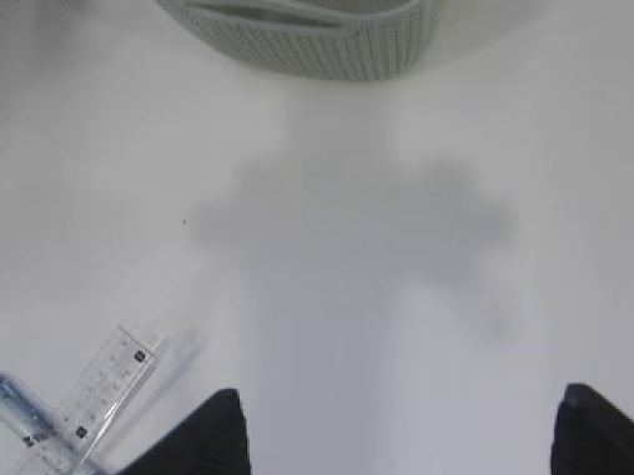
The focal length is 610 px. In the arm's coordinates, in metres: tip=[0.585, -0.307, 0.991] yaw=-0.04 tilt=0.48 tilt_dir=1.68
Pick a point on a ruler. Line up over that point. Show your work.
Ruler: at (54, 473)
Spot straight below the gripper: (417, 340)
Offset right in the picture ≈ -0.184 m
Offset up in the picture ≈ -0.064 m
Picture right, in the arm's axes = (cos(yaw), sin(yaw)) = (cos(-0.04), sin(-0.04)) = (0.999, -0.040)
Picture up, in the arm's axes = (-sin(yaw), cos(yaw)) = (0.040, 0.999)
Move = offset right × picture right + offset up × picture up = -0.184 × (0.999, -0.040) + (-0.064) × (0.040, 0.999) = (-0.186, -0.057) m
New position = tip + move = (0.585, -0.307) + (-0.186, -0.057) = (0.399, -0.364) m
Distance to move = √((-0.186)² + (-0.057)²) = 0.195 m
Lined up to begin with (within 0.02 m)? 0.195 ≥ 0.02, so no
